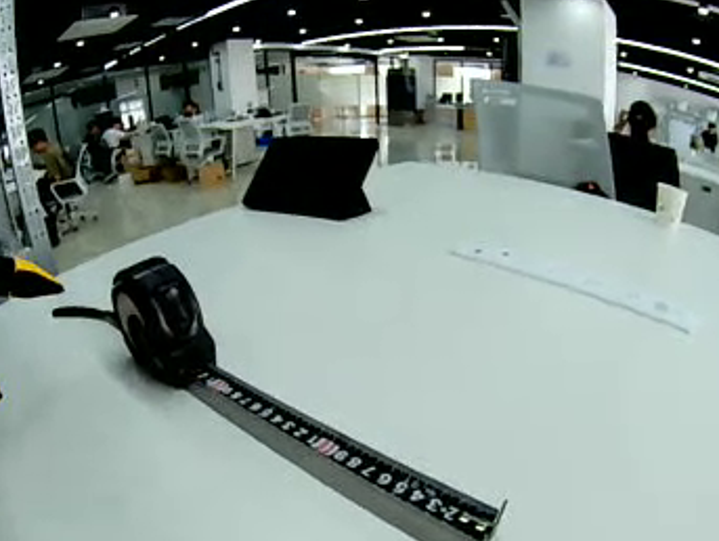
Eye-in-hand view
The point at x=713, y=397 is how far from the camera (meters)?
0.270 meters

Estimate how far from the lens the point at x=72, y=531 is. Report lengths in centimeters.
17.1 centimeters

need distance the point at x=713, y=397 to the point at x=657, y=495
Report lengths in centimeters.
14.5 centimeters

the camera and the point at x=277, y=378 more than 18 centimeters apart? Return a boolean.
true

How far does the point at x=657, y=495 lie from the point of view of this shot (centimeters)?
19.2 centimeters

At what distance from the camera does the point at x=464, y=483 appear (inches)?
8.4 inches

